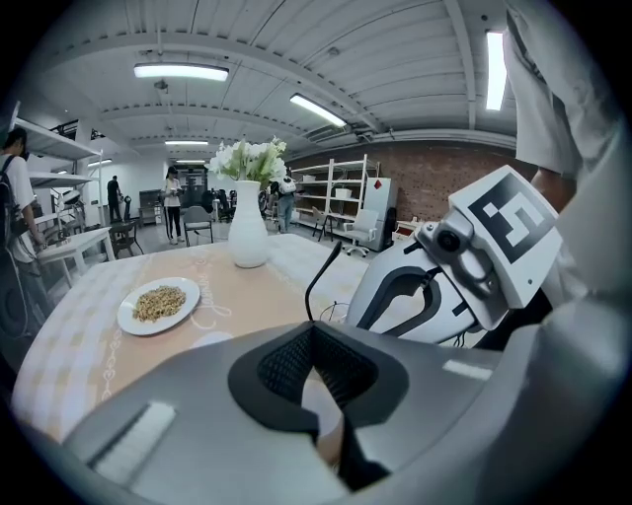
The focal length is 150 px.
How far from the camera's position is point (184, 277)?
0.890ft

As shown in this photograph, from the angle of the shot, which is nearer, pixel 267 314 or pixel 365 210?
pixel 267 314

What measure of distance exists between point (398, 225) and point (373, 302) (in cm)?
307.1

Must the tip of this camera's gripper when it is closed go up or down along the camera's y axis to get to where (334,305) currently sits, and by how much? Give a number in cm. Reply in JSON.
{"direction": "down", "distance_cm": 4.8}

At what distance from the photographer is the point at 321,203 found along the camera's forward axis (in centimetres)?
424.0

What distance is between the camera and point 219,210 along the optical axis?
15.259 ft

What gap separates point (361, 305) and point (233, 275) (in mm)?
289

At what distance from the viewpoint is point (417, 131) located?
2.10 m

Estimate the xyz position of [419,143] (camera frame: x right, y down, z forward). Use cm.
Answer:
(230.0, -221.0, 231.9)

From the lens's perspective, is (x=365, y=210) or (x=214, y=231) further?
(x=214, y=231)

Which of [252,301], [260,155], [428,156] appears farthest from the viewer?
[428,156]

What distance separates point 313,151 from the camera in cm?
433.0

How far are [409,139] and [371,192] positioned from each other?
4.840 ft

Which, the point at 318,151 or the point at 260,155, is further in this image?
the point at 318,151

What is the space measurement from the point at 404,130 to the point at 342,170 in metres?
1.78

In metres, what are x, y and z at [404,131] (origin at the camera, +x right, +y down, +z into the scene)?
(1.948, -2.411, 2.286)

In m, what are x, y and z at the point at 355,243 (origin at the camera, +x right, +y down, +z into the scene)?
(0.942, -0.103, 3.030)

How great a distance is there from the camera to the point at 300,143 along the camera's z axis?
13.693 ft

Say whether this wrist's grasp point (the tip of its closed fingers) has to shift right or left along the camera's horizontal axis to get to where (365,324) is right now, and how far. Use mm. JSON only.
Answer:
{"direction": "right", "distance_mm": 38}

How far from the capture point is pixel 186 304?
194 millimetres

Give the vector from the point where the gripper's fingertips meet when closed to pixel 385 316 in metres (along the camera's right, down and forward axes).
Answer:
(0.123, 0.065, 0.118)

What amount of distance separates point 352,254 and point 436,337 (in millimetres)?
2776

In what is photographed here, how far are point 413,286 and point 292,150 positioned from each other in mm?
5970

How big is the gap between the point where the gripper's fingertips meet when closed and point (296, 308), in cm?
13.8

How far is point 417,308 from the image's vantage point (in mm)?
244

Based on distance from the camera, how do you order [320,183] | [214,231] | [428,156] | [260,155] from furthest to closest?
[320,183] > [214,231] > [428,156] > [260,155]

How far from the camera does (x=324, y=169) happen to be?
3.88 metres
